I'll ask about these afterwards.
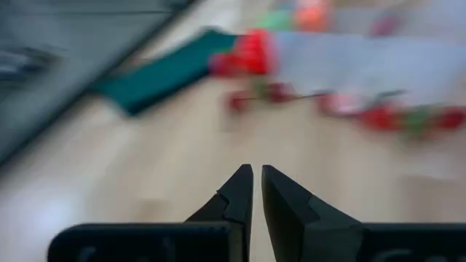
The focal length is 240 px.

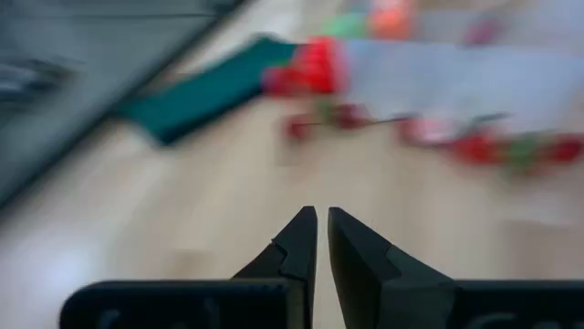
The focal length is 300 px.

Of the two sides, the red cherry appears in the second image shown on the right.
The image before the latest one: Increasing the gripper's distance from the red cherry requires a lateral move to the left.
